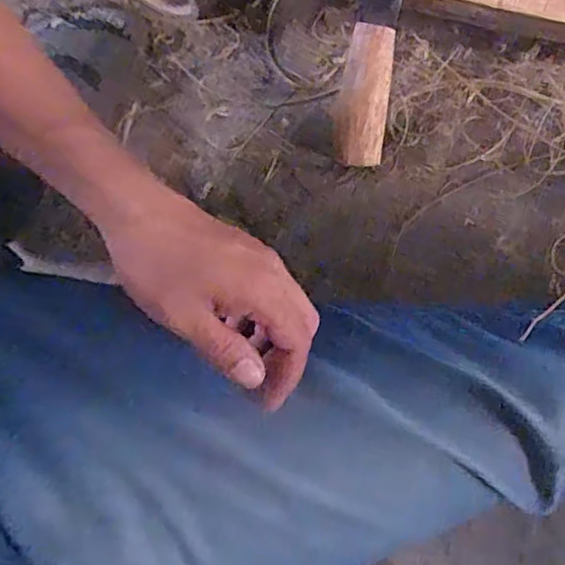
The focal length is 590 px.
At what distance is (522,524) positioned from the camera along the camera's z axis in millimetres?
479

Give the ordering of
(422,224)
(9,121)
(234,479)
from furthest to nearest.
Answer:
(422,224) > (234,479) > (9,121)

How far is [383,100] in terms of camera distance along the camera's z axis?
0.509 meters

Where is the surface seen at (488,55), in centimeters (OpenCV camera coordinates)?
(20.6, -22.9, 54.0)

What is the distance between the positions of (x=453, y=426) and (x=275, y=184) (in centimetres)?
31.2

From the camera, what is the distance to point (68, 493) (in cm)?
34.9

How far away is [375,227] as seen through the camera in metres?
0.557

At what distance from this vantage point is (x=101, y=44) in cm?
61.6

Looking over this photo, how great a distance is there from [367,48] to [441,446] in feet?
1.125

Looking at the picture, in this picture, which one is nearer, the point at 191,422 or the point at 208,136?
the point at 191,422

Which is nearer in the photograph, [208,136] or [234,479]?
[234,479]

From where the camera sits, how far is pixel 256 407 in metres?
0.368

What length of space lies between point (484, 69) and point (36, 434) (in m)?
0.462

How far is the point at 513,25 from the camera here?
494mm

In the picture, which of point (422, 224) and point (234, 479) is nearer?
point (234, 479)

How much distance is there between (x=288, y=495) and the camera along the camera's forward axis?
0.349m

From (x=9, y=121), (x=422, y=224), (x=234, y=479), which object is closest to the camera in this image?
(x=9, y=121)

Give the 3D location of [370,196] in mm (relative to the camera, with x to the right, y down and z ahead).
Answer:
(87, -84, 557)

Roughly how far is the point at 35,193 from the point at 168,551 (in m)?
0.206

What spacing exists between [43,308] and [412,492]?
0.765ft

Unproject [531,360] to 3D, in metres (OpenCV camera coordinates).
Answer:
(0.162, 0.050, 0.368)

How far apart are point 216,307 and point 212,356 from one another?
0.027 meters

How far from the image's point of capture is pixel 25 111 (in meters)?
0.317
